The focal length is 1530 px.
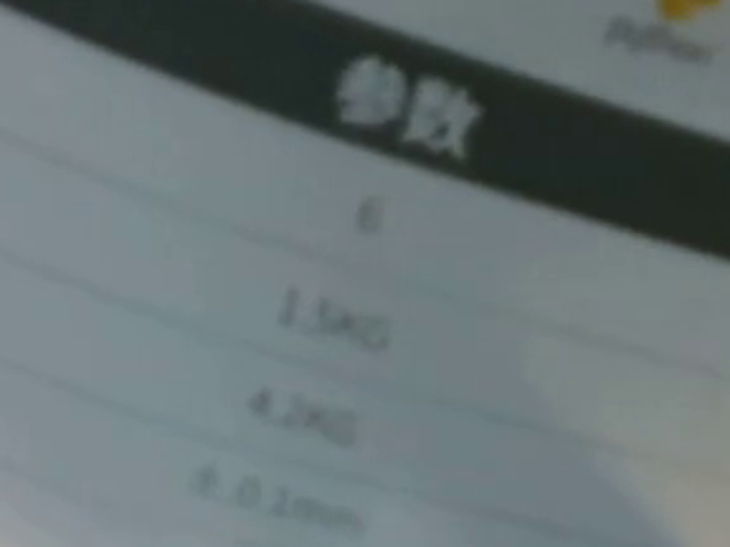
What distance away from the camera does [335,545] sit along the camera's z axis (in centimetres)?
11.6

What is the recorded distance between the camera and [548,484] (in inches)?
4.40

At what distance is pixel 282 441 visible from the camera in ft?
0.38

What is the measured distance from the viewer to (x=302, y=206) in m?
0.11

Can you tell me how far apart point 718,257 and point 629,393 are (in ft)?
0.04

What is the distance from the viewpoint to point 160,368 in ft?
0.38

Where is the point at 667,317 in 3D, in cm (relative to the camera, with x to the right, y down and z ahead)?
(2.1, 0.3, 10.6)

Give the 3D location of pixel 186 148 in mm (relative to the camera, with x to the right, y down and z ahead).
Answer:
(-12, -9, 109)

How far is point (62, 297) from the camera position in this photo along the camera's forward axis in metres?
0.11

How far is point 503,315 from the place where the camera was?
4.25 inches

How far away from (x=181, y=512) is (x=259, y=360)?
0.57 inches

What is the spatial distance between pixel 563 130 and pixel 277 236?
22mm

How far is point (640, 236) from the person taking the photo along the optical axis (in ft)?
0.34

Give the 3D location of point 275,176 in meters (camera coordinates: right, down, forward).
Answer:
(-0.006, -0.007, 0.108)

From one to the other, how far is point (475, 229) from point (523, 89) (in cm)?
1.0

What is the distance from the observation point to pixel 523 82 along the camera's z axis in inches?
4.05
